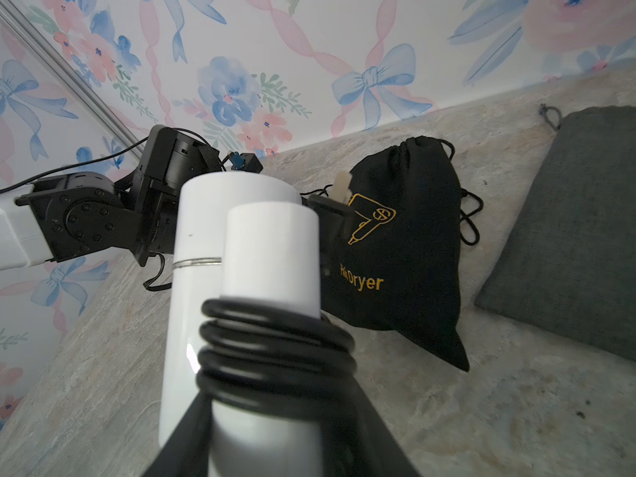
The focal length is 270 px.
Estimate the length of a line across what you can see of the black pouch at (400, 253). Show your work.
Real size ≈ 22.3 cm
Edges: (394, 329), (410, 138)
Apparent size = √((410 - 394)² + (329 - 138)²) = 192 px
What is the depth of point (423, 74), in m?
0.424
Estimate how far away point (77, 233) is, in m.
0.232
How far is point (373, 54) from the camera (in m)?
0.431
